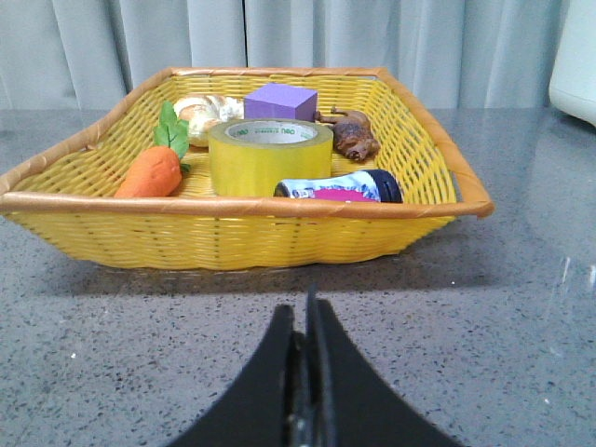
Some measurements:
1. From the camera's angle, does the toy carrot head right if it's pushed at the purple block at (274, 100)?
yes
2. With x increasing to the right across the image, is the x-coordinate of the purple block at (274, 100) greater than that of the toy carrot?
yes
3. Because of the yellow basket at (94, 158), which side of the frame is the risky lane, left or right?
left
